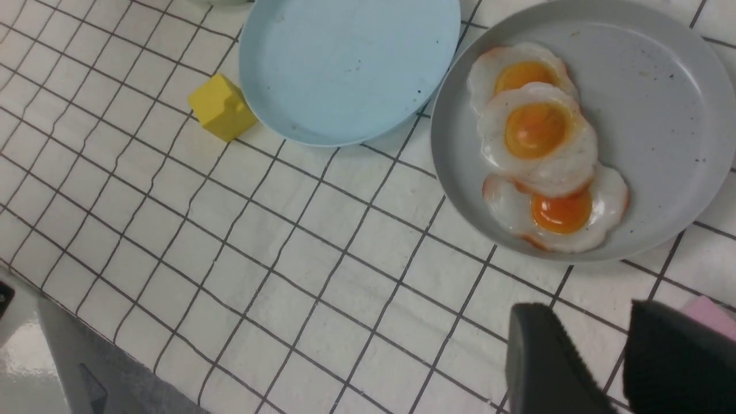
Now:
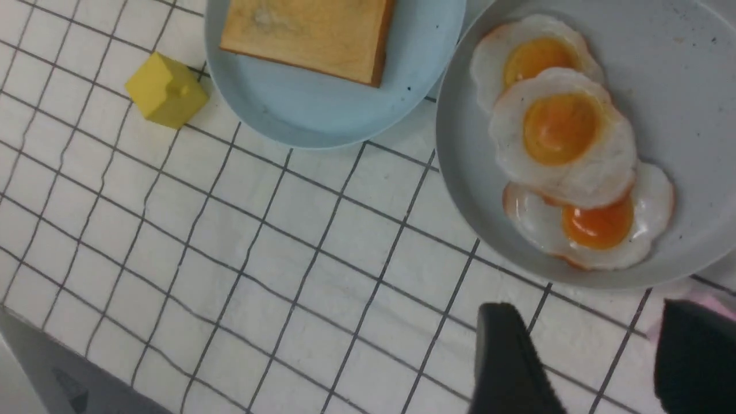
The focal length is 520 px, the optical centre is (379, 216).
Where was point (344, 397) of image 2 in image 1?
[358, 388]
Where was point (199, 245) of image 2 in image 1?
[235, 243]
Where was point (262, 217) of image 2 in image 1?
[296, 221]
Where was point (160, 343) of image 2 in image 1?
[187, 331]
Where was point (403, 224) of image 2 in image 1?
[425, 233]
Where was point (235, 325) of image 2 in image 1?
[260, 317]
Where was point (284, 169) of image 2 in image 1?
[320, 180]
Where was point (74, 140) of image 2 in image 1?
[130, 146]
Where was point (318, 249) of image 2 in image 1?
[345, 252]
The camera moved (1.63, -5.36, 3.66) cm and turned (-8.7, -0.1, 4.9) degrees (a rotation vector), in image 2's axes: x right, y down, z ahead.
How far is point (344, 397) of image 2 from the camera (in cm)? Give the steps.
In image 1: (358, 388)
Lens distortion: small
Corrected for the turn = (358, 388) rotated by (8.7, 0.1, -4.9) degrees = (371, 305)
Parallax in y = 305 - 397 = -92 px
Pixels from centre = 305 - 216 = 89 px
Depth = (focal length * move down - pixels from centre * move ahead) / parallax = (520 * (-5.36) - 89 * 3.66) / (-92) = (-2787.2 - 325.74) / (-92) = -3112.94 / (-92) = 33.8 cm
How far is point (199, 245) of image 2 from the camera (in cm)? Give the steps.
In image 1: (235, 243)
Lens distortion: small
Corrected for the turn = (235, 243) rotated by (8.7, 0.1, -4.9) degrees = (235, 176)
Parallax in y = 176 - 245 = -69 px
Pixels from centre = 176 - 216 = -40 px
Depth = (focal length * move down - pixels from centre * move ahead) / parallax = (520 * (-5.36) - (-40) * 3.66) / (-69) = (-2787.2 - (-146.4)) / (-69) = -2640.8 / (-69) = 38.3 cm
